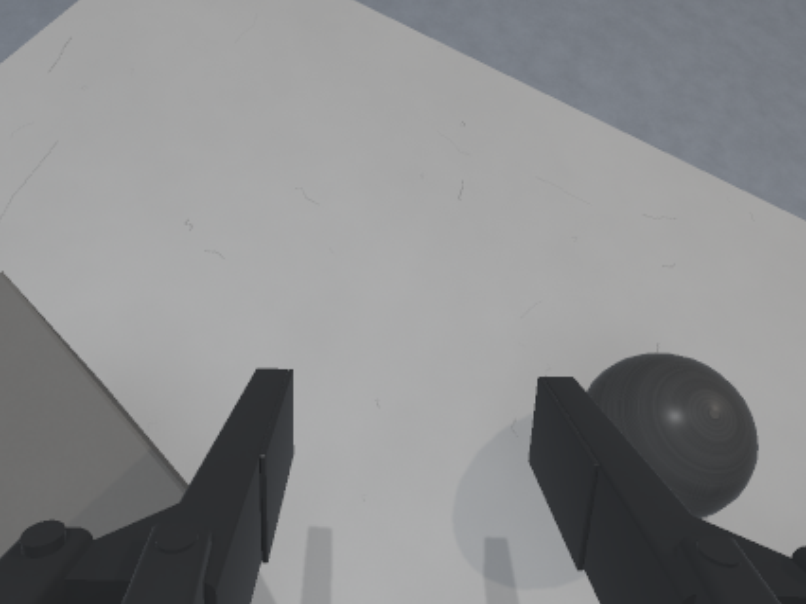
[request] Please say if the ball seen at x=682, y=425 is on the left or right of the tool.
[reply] right
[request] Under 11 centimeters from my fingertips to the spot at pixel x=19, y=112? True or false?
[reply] false
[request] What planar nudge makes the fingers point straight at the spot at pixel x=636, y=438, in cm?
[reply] right 7.4 and down 3.7
